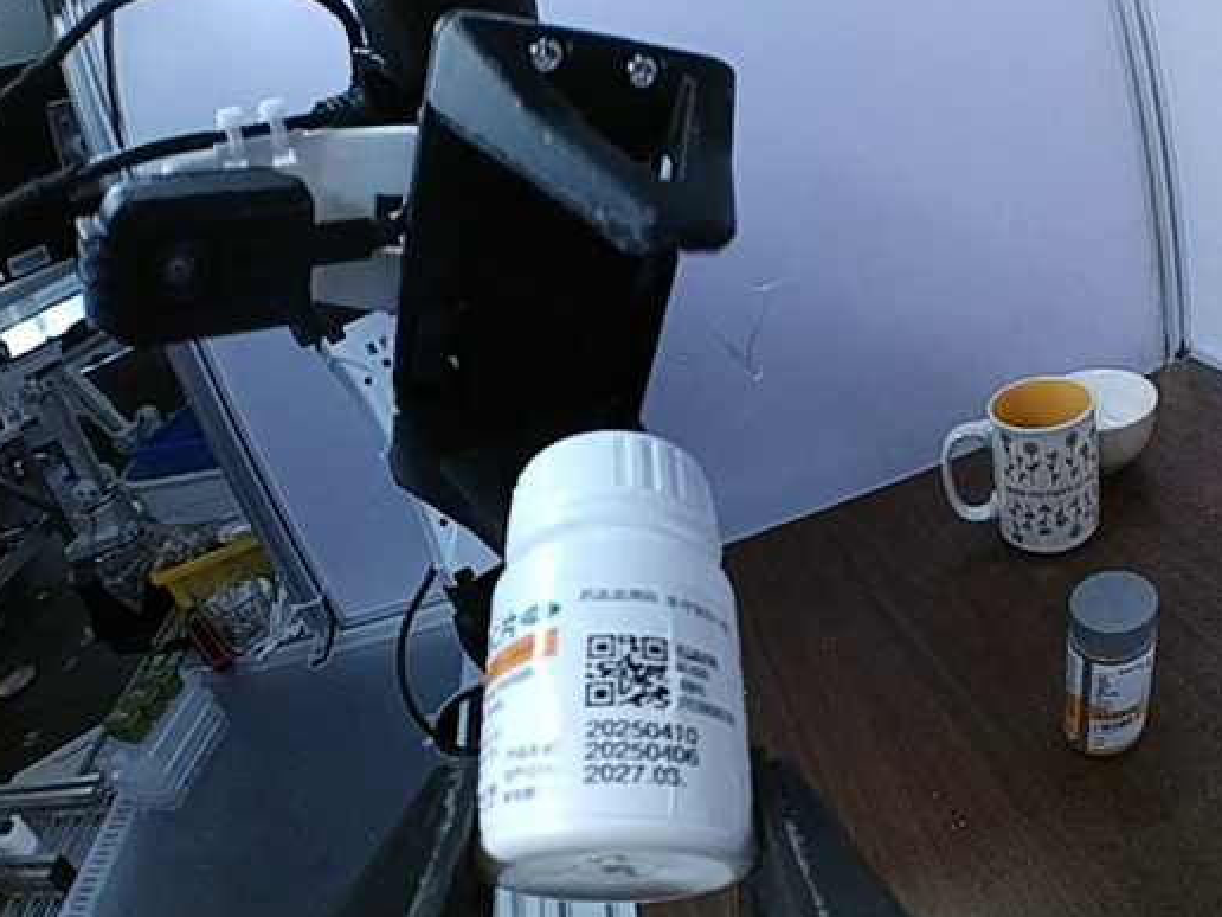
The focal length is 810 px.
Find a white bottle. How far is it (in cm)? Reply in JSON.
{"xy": [616, 749], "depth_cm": 7.4}
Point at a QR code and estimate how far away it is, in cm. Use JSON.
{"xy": [626, 667], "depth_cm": 8.2}
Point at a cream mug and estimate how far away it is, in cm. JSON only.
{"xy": [1026, 501], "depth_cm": 55.4}
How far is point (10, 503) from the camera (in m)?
3.462
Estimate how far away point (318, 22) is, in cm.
63.1
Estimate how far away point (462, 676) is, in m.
0.671
